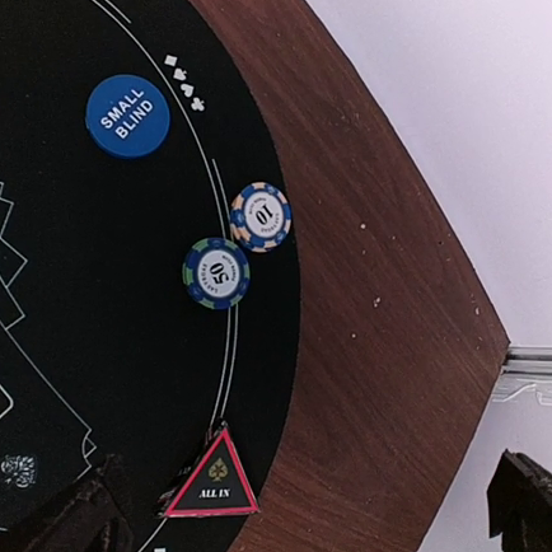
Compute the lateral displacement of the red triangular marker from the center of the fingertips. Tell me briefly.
54 mm left.
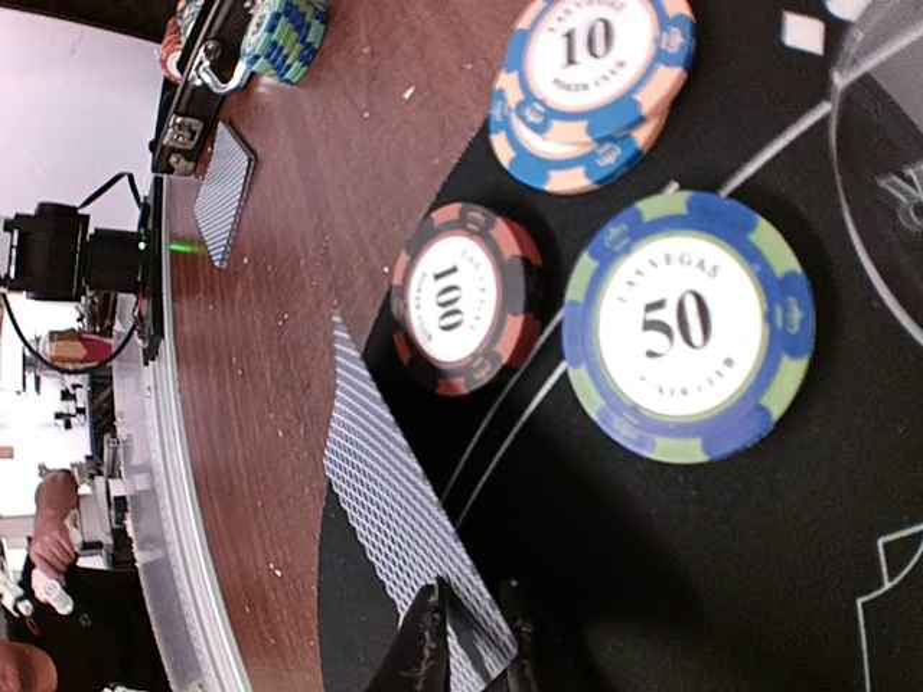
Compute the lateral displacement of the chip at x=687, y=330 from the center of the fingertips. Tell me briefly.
29 mm right.
